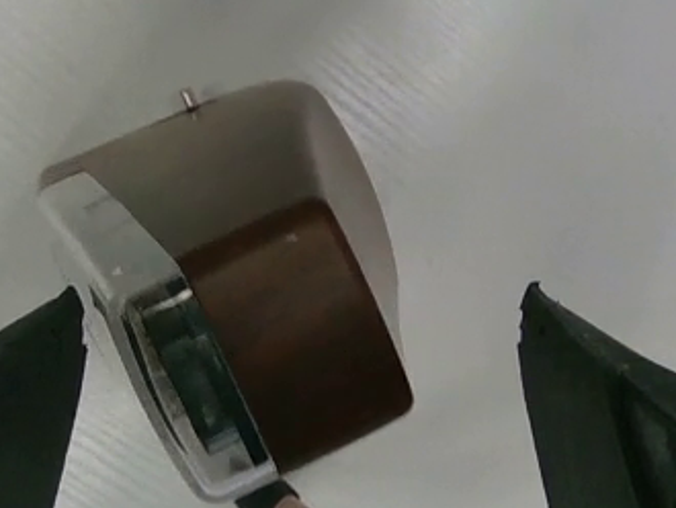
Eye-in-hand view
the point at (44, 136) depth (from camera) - 29.5 cm.
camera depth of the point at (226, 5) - 30.3 cm.
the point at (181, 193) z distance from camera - 15.9 cm.
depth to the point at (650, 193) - 35.0 cm.
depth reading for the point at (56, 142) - 29.6 cm.
